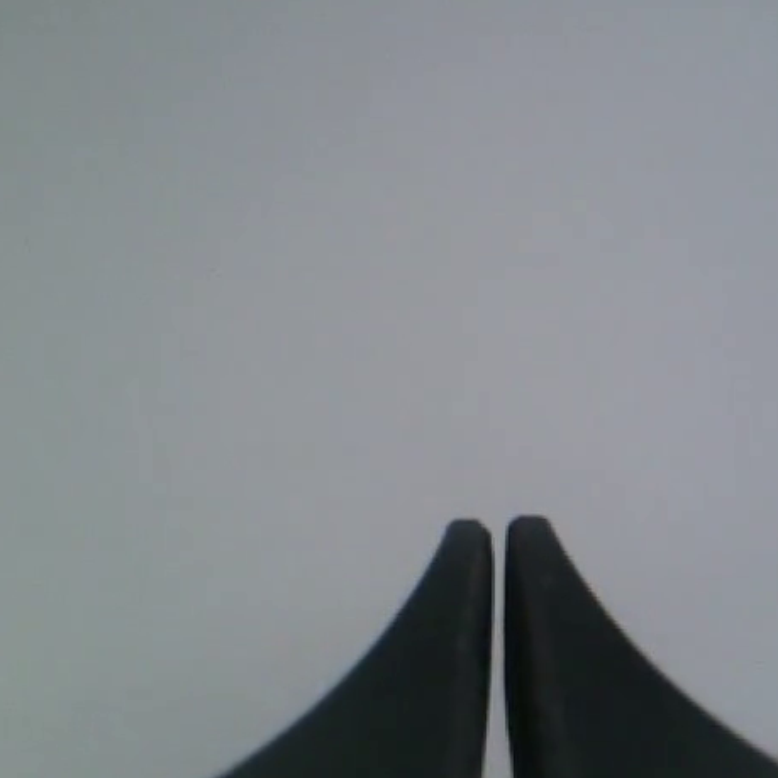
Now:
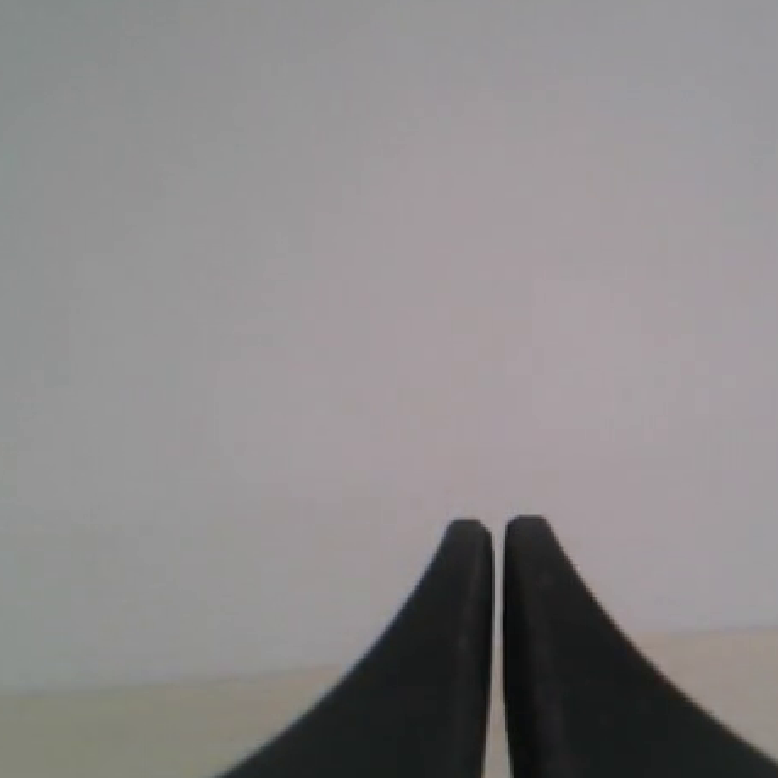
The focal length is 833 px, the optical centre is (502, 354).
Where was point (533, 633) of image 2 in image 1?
on the gripper
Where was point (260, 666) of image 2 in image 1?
out of view
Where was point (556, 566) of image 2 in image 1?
on the gripper
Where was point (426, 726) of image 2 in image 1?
on the gripper
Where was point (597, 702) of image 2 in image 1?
on the gripper
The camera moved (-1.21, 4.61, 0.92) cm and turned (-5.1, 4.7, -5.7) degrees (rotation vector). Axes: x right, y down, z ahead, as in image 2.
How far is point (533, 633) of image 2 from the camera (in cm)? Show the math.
In image 1: it moves with the camera, so can't triangulate
Depth by eye ≈ 8.5 cm
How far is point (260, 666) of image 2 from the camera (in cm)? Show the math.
In image 1: out of view, so can't triangulate
Depth by eye ≈ 75.3 cm
